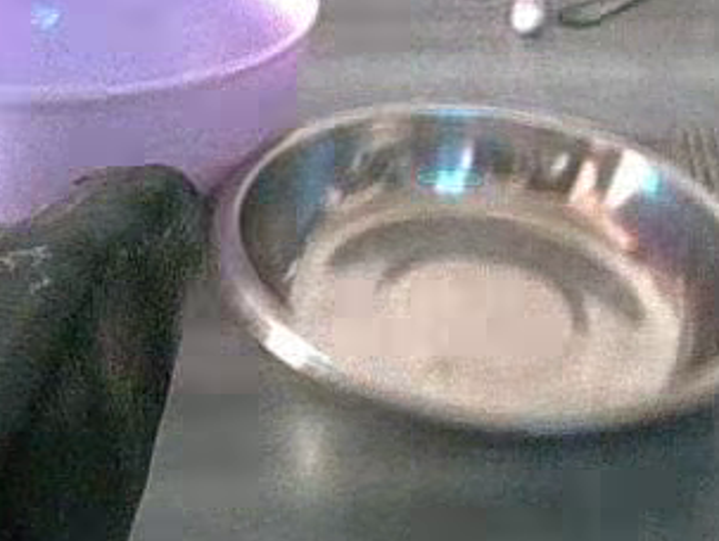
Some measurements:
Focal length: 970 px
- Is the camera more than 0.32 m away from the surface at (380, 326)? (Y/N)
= N
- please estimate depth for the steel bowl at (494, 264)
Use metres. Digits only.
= 0.26
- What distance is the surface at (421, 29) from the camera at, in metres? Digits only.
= 0.43
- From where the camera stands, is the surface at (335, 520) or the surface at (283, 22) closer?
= surface at (335, 520)
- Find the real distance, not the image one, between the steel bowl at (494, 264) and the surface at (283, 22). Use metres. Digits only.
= 0.09
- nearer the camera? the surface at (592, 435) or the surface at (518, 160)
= surface at (592, 435)
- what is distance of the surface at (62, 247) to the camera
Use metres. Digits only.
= 0.08
